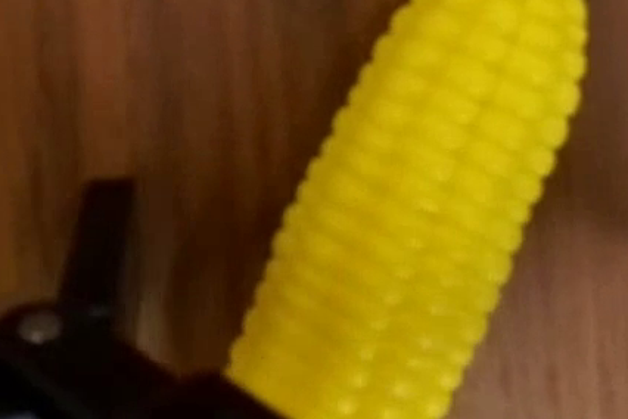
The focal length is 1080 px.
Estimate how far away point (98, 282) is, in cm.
12.7
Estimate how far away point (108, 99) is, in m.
0.161
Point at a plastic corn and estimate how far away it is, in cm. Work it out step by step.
Location: (410, 211)
Endpoints: (321, 149), (523, 234)
Size in the image = sqrt((523 - 321)^2 + (234 - 149)^2) = 219 px
Real size ≈ 3.1 cm
Depth = focal length * real size / size in the image = 1080 * 3.1 / 219 = 15.3 cm
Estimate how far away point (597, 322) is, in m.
0.177
